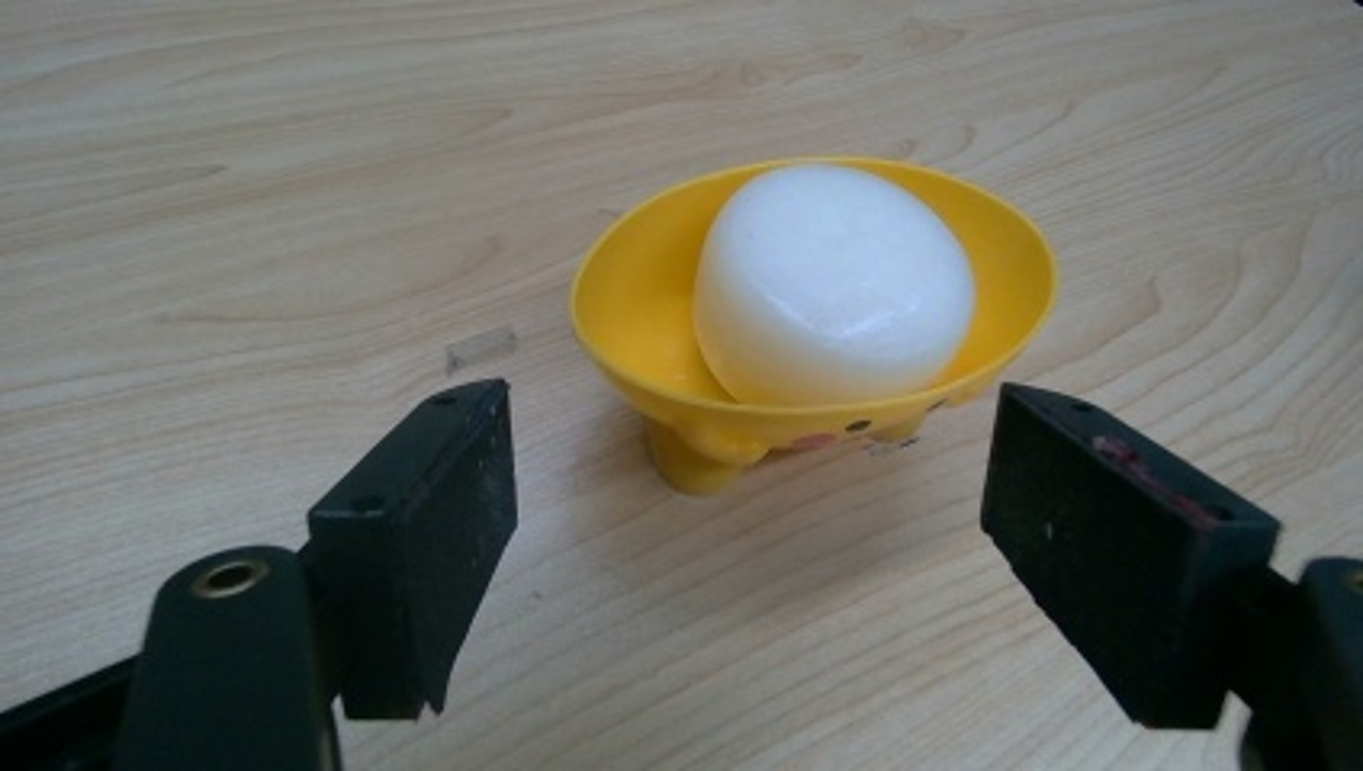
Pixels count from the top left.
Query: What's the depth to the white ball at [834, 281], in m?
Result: approximately 0.154 m
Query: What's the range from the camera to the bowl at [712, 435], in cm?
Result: approximately 15.3 cm
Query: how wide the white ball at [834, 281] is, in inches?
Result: approximately 2.5 in
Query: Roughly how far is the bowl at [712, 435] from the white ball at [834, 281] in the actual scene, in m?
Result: approximately 0.043 m
